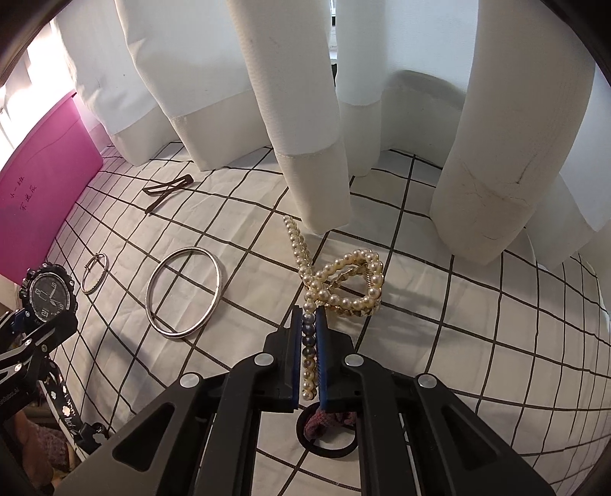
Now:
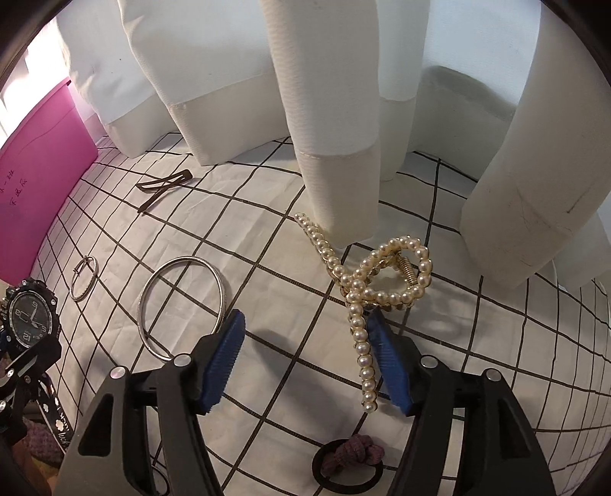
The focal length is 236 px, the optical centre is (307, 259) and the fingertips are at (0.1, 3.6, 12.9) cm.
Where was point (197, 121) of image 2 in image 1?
[196, 131]
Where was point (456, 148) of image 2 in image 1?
[428, 143]
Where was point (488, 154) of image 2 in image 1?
[450, 144]
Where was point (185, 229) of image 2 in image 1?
[188, 225]
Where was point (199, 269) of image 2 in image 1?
[200, 257]
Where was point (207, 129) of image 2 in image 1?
[205, 138]
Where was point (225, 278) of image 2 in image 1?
[222, 263]
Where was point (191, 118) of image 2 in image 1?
[190, 129]
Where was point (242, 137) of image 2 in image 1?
[236, 145]
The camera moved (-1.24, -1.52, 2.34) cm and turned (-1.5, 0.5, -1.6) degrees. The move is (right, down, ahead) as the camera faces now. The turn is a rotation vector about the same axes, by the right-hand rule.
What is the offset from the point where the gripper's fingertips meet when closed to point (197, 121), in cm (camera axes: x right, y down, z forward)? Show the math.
In image 1: (196, 131)
Lens distortion: too large to triangulate
Depth: about 15.9 cm
Right of the camera: about -9.3 cm
Down from the camera: about -11.8 cm
Offset = (right, down, depth) - fingertips = (-9.3, -11.8, 15.9) - (0.1, 3.6, 12.9) = (-9.4, -15.4, 3.0) cm
Between the fingers? no
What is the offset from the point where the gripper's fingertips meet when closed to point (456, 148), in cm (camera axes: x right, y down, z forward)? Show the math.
In image 1: (428, 143)
Lens distortion: too large to triangulate
Depth: about 15.8 cm
Right of the camera: about 13.1 cm
Down from the camera: about -9.7 cm
Offset = (right, down, depth) - fingertips = (13.1, -9.7, 15.8) - (0.1, 3.6, 12.9) = (13.0, -13.3, 2.9) cm
Between the fingers? no
